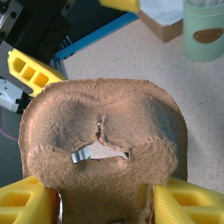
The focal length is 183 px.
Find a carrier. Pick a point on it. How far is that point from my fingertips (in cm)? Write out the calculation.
Where the fingertips would meet: pixel (101, 181), depth: about 9.3 cm
Carrier: pixel (103, 139), depth: about 7.5 cm
Ahead = object depth - fingertip depth = 7.5 - 9.3 = -1.8 cm
Right of the fingertips: about 0.0 cm
Down from the fingertips: about -2.4 cm
Total distance = sqrt(ahead^2 + right^2 + down^2) = sqrt((-1.8)^2 + 0.0^2 + (-2.4)^2) = 3.0 cm
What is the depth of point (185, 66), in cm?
48.9
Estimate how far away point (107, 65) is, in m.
0.594
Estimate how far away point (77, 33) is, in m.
0.707
